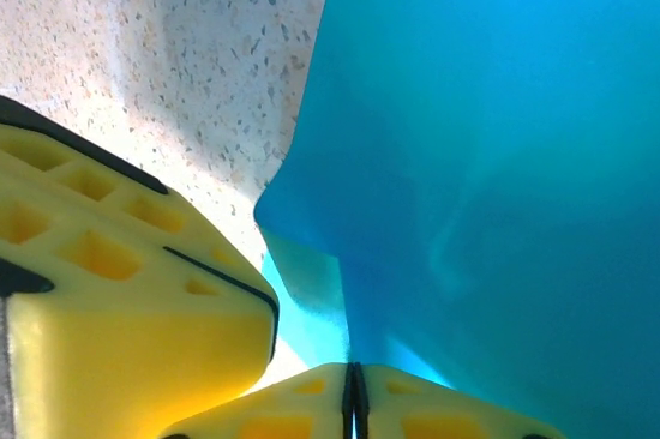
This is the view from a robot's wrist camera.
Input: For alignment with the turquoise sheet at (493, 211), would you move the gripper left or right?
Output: Right.
